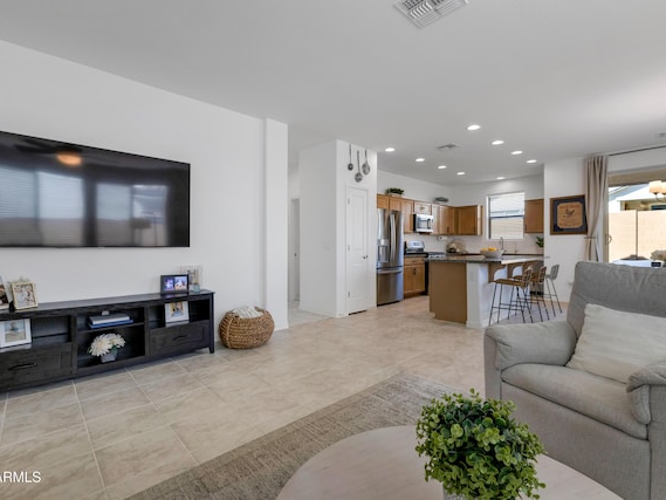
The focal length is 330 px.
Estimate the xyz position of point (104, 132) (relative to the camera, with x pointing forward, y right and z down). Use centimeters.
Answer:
(313, -215, -111)

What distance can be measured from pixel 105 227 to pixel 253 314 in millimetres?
1666

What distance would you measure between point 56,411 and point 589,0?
14.8 feet

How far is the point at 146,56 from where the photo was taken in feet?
9.42

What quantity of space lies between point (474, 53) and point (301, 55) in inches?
57.4

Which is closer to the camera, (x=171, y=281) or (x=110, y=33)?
(x=110, y=33)

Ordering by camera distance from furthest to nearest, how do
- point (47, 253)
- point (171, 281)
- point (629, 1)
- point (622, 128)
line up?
1. point (622, 128)
2. point (171, 281)
3. point (47, 253)
4. point (629, 1)

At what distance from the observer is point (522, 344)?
180cm

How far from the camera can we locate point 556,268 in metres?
5.17

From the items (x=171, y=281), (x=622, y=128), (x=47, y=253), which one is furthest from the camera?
(x=622, y=128)

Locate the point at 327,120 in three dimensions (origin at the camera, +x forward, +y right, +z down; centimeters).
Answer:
(430, -8, -168)

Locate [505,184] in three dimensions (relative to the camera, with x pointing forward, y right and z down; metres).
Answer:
(8.09, 4.17, -1.59)

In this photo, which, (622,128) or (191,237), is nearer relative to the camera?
(191,237)

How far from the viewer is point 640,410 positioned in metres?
1.27

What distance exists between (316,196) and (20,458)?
4366 millimetres

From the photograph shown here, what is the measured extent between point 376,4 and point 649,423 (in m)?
2.67

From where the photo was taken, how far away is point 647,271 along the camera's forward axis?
1911 millimetres

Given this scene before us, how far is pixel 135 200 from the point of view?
3.24m

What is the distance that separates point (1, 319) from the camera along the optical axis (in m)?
2.36

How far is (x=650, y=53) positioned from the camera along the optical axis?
2.79m

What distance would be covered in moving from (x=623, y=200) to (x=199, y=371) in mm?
7405

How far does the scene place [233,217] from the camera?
4.04 metres

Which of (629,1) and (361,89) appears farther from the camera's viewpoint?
(361,89)
